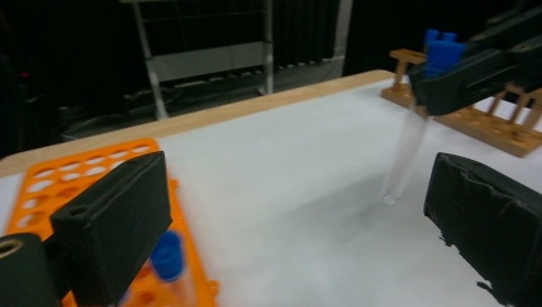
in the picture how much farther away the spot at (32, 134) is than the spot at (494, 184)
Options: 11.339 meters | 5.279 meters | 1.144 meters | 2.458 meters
1.144 meters
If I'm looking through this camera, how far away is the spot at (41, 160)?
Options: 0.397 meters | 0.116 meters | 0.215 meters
0.397 meters
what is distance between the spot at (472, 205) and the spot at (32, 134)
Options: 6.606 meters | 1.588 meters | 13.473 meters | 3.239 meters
1.588 meters
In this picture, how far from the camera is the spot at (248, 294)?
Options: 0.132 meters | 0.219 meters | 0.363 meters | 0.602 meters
0.219 meters
